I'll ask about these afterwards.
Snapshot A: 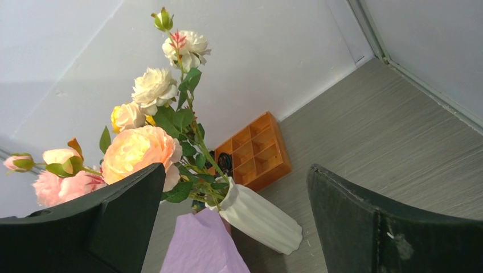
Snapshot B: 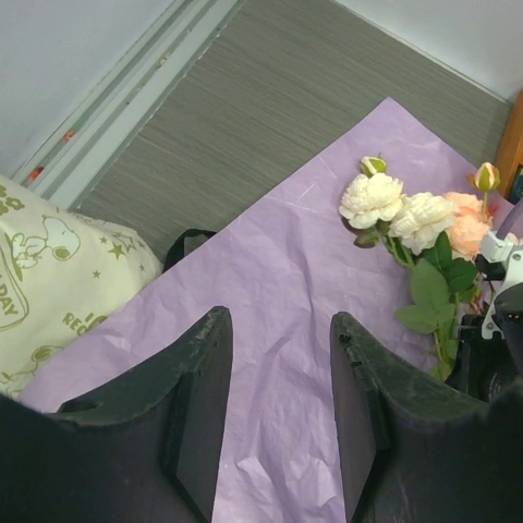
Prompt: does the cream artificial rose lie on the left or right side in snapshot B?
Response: right

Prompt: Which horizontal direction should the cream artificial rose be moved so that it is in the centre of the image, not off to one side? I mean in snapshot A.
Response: right

